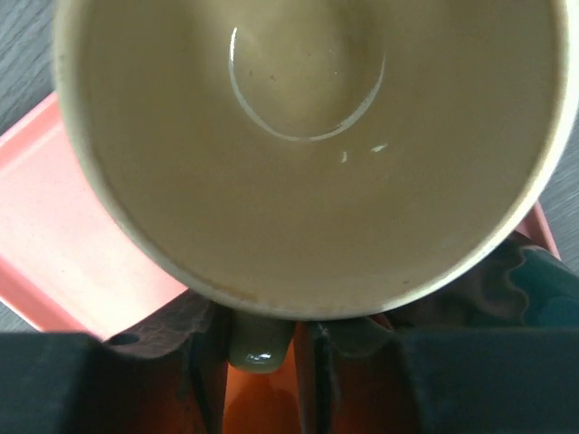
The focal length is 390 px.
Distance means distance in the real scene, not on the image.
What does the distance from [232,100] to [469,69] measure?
0.07m

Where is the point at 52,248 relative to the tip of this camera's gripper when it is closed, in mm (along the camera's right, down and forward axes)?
(-97, -6, 23)

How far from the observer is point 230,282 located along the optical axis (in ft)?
0.28

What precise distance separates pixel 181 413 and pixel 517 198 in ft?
0.23

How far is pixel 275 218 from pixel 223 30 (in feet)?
0.21

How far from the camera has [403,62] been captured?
109 mm

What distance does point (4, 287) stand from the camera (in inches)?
6.72

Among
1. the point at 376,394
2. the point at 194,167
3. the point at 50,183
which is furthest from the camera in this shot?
the point at 50,183

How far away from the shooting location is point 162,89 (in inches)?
4.02

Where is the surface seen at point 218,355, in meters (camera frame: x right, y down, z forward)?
(-0.018, 0.035, 0.098)

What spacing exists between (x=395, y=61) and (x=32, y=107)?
0.14m

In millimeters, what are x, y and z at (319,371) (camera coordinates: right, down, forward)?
(5, 26, 66)

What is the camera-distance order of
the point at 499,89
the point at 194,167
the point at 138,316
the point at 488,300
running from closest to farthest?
the point at 499,89 → the point at 194,167 → the point at 488,300 → the point at 138,316

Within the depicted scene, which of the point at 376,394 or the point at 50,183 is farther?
the point at 50,183

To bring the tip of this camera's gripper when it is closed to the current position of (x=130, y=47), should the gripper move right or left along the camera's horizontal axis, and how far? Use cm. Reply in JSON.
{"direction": "left", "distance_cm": 2.6}

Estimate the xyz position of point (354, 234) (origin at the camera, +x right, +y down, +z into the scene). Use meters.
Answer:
(0.016, 0.004, 0.099)

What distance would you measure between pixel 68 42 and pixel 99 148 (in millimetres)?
20

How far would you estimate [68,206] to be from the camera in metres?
0.16

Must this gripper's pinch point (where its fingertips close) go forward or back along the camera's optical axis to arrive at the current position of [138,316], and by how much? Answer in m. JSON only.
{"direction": "forward", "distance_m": 0.045}

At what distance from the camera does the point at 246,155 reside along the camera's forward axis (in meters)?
0.12

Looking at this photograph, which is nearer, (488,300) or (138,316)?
(488,300)

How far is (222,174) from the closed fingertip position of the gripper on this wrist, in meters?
0.05

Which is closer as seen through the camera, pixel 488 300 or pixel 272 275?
pixel 272 275

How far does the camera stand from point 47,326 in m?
0.18

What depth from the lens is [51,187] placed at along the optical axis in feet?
0.52

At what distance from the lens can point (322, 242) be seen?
100 millimetres

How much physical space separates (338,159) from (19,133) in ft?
0.40
